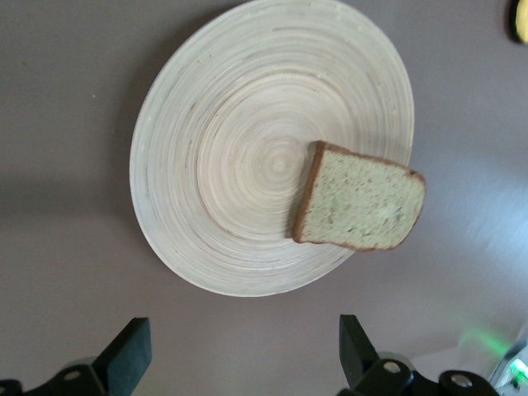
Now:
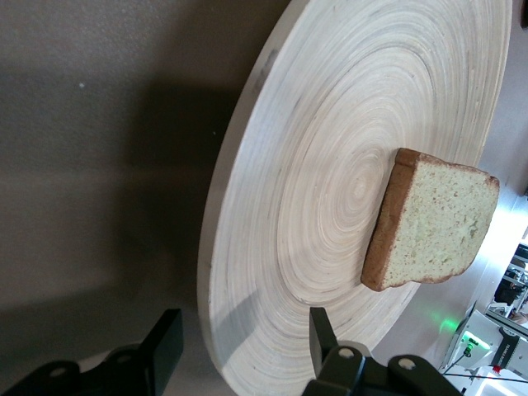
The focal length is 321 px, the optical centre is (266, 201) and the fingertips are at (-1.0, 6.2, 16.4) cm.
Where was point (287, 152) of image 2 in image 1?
[195, 131]
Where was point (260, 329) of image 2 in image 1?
[185, 234]
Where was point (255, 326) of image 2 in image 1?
[180, 230]
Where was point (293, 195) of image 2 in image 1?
[209, 158]
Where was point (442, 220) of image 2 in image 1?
[358, 199]
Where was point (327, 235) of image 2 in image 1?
[249, 192]
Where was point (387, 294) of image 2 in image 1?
[317, 252]
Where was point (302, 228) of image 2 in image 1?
[220, 181]
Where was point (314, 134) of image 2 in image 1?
[220, 123]
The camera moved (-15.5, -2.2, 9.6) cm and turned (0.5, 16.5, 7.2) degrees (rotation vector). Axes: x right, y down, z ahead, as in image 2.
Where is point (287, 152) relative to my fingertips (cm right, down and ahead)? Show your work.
In image 1: (195, 131)
Lens distortion: small
Corrected for the turn = (195, 131) rotated by (-0.5, -16.5, -7.2) degrees = (79, 143)
Disparity in x = 79 - 287 = -208 px
Pixels from centre = 79 - 266 = -187 px
Depth = (focal length · move right - pixels from centre · move ahead) / disparity = (321 · (-15.5) - (-187) · 9.6) / (-208) = (-4975.5 - (-1795.2)) / (-208) = -3180.3 / (-208) = 15.3 cm
Right of the camera = (x - centre x) · depth / focal length = (287 - 266) · 15.3 / 321 = 1.0 cm
Down from the camera = (y - centre y) · depth / focal length = (152 - 201) · 15.3 / 321 = -2.3 cm
Offset = (right, down, depth) - fingertips = (1.0, -2.3, 15.3) - (-1.0, 6.2, 16.4) = (2.0, -8.5, -1.1) cm
If I closed now, would that point be between the fingertips? no
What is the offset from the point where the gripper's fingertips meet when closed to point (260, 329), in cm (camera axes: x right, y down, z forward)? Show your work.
In image 1: (185, 234)
Lens distortion: small
Corrected for the turn = (185, 234) rotated by (-0.5, -16.5, -7.2) degrees = (82, 259)
Disparity in x = 82 - 260 = -178 px
Pixels from centre = 82 - 266 = -184 px
Depth = (focal length · move right - pixels from centre · move ahead) / disparity = (321 · (-15.5) - (-184) · 9.6) / (-178) = (-4975.5 - (-1766.4)) / (-178) = -3209.1 / (-178) = 18.0 cm
Right of the camera = (x - centre x) · depth / focal length = (260 - 266) · 18.0 / 321 = -0.3 cm
Down from the camera = (y - centre y) · depth / focal length = (329 - 201) · 18.0 / 321 = 7.2 cm
Offset = (right, down, depth) - fingertips = (-0.3, 7.2, 18.0) - (-1.0, 6.2, 16.4) = (0.7, 1.0, 1.6) cm
If I closed now, would that point be between the fingertips? maybe
